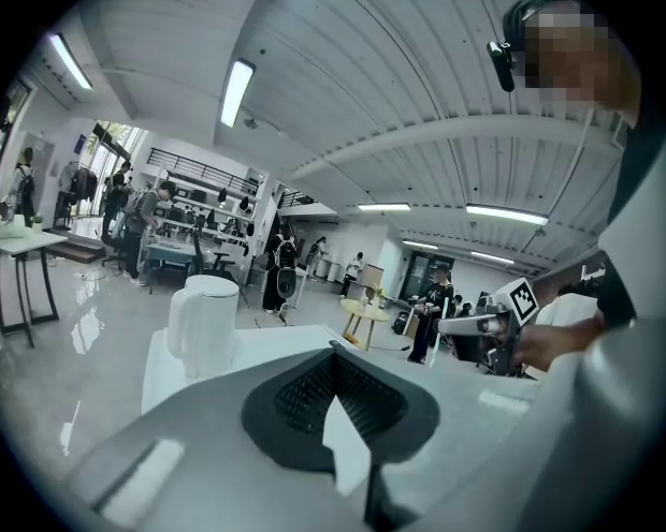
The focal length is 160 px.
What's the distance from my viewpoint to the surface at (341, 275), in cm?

537.6 cm

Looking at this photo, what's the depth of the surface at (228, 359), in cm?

36.4 cm

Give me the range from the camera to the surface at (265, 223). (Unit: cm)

518.3 cm

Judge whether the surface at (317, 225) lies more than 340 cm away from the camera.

yes

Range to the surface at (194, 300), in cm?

26.0 cm

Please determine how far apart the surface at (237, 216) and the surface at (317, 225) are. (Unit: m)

3.376 m

